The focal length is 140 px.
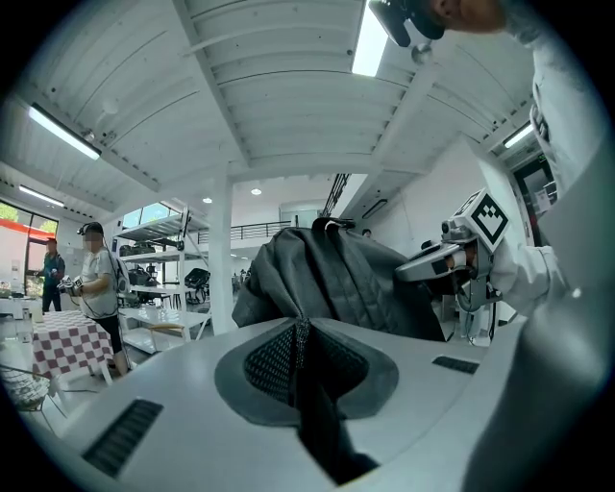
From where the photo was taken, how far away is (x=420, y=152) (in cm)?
186.4

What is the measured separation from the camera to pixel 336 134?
1640 millimetres

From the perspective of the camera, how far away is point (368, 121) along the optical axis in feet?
4.629

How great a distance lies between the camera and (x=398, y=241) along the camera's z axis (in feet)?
11.245

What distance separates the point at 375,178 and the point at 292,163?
4.933 feet

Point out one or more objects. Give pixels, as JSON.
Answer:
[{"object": "bag", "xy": [332, 284]}]

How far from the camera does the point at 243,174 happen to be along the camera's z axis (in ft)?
6.403

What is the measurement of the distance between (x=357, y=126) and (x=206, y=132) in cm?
191.7

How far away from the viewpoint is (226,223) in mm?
1859

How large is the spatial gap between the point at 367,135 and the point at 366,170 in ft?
1.935

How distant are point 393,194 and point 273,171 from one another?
10.319ft

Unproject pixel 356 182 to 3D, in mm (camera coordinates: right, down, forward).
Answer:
(1055, -1326, 2765)

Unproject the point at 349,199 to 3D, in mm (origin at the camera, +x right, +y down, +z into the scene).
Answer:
(1048, -1107, 3263)

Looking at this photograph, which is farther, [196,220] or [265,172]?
[265,172]

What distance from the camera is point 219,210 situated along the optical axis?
1785 millimetres

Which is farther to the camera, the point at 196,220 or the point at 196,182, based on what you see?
the point at 196,182

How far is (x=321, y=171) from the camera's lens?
6.942 feet

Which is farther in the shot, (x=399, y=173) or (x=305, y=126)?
(x=399, y=173)
